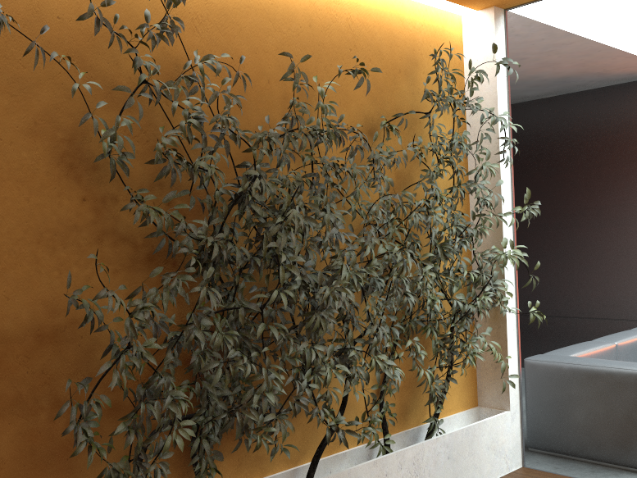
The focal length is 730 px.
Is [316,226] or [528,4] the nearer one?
[316,226]

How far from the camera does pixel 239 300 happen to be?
3.28 m

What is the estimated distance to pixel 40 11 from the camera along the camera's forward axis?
291cm

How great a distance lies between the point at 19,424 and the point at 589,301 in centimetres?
620

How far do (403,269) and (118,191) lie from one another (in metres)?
1.38

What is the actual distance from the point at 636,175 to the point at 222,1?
5.17 meters

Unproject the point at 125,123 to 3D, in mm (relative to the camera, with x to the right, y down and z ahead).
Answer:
(-785, -469, 3003)

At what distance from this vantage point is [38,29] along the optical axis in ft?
9.53

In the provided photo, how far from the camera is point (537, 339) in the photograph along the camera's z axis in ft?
26.3

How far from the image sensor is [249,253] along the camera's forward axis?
3.23 m

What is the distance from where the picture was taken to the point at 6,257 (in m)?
2.79

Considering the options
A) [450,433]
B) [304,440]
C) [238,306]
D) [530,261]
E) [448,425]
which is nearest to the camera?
[238,306]

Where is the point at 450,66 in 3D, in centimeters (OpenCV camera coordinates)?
(86, -112, 470)

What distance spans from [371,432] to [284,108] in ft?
6.11

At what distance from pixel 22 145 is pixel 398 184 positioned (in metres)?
2.19

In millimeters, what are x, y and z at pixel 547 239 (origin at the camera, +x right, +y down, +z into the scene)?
(2514, 9, 7890)

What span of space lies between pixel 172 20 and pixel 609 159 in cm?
555

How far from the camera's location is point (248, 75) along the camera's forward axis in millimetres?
3595

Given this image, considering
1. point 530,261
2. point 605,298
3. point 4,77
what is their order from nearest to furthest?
point 4,77, point 605,298, point 530,261

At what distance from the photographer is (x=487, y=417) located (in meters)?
4.73

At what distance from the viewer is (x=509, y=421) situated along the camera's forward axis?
15.1 feet

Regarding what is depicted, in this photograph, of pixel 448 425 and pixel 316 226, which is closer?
pixel 316 226
